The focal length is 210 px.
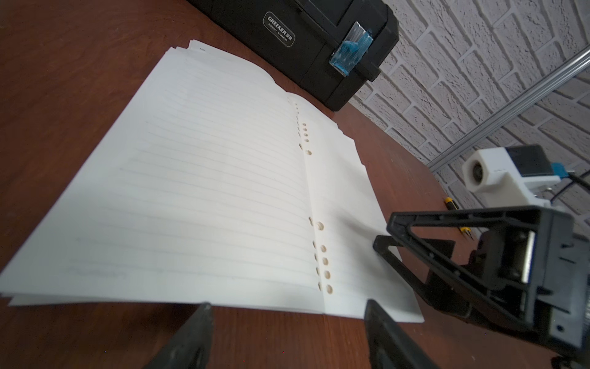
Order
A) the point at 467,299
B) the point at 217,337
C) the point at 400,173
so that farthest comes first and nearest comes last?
the point at 400,173 > the point at 467,299 > the point at 217,337

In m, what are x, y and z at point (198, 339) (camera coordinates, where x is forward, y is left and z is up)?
(0.076, 0.034, -0.051)

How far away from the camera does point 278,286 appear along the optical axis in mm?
137

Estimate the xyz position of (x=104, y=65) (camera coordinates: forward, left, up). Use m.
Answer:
(0.167, 0.151, 0.095)

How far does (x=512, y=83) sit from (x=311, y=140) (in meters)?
0.83

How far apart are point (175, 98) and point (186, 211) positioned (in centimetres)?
11.0

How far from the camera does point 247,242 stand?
141 millimetres

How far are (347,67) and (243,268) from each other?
400 millimetres

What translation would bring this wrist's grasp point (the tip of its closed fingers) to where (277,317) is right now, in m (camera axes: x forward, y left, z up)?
(0.033, 0.008, -0.023)

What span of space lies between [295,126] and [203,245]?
19.9 cm

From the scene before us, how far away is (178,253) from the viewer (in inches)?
4.52

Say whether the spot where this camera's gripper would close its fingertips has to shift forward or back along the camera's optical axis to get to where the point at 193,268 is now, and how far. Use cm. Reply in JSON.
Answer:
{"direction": "forward", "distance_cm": 2.0}

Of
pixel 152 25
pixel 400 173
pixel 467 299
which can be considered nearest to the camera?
pixel 467 299

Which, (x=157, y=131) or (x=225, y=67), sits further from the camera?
(x=225, y=67)

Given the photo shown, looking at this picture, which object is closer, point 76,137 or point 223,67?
point 76,137

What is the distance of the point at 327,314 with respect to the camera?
149mm

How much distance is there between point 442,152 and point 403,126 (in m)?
0.23

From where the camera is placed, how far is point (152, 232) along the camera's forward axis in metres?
0.11

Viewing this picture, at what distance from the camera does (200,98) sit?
0.663ft

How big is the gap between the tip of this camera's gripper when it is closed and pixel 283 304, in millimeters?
43

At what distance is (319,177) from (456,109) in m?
0.77

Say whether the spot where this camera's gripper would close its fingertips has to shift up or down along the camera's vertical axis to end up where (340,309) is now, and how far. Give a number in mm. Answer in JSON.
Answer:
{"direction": "down", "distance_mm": 34}

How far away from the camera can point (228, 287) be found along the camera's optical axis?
0.392 feet

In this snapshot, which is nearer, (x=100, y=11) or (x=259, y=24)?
(x=100, y=11)

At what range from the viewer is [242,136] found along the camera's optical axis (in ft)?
0.66

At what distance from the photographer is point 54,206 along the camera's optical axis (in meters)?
0.10

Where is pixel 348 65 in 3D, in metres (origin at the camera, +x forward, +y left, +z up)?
(0.393, -0.110, 0.222)
